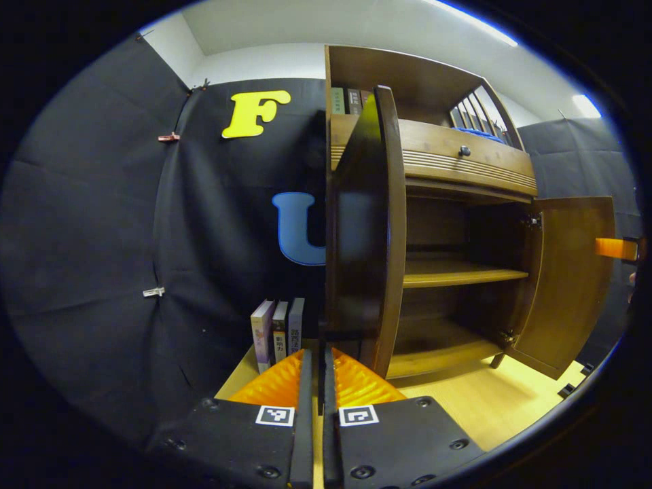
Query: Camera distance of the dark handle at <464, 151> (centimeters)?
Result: The depth is 34.8 centimeters.
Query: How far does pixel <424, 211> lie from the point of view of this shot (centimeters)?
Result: Roughly 73.3 centimeters from the viewpoint.
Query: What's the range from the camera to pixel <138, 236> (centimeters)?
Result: Close to 58.0 centimeters.
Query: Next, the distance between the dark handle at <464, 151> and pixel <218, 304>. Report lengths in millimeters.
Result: That's roughly 1006 millimeters.
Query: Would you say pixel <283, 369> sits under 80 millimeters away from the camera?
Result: No.
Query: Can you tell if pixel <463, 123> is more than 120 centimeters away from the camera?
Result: No.
